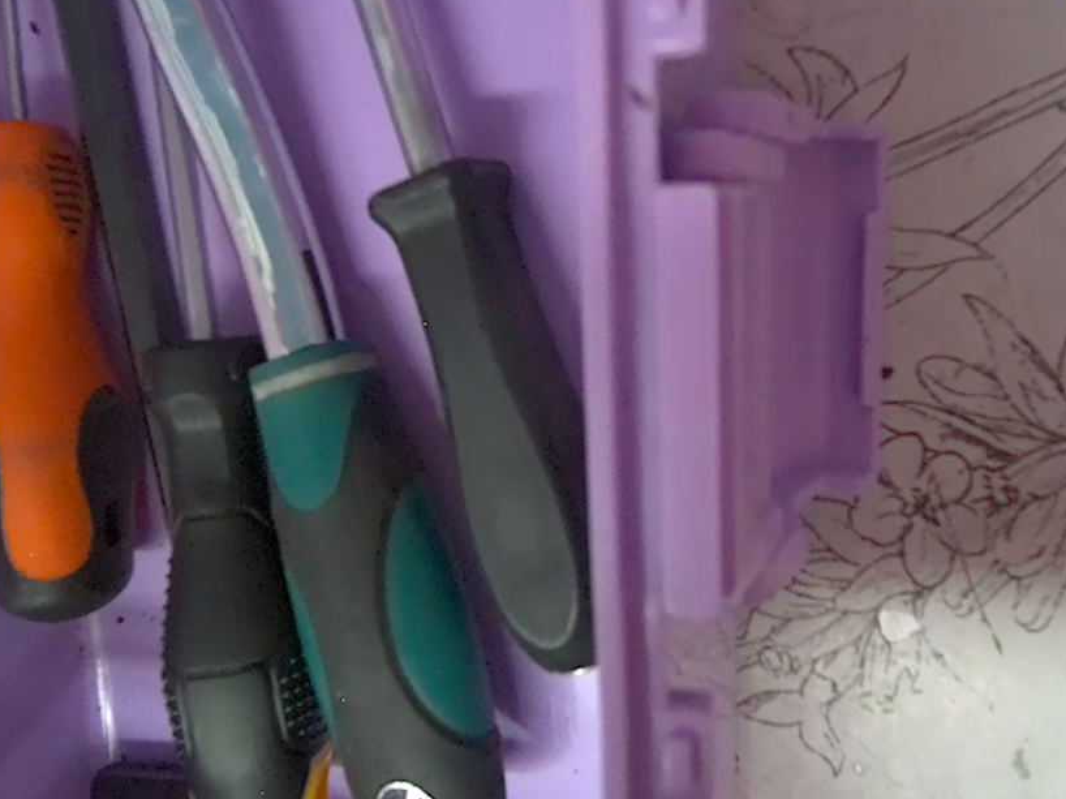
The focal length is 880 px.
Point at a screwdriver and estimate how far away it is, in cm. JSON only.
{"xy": [512, 434], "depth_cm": 12.8}
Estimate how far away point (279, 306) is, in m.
0.138
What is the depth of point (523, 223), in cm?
13.9
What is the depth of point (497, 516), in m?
0.131
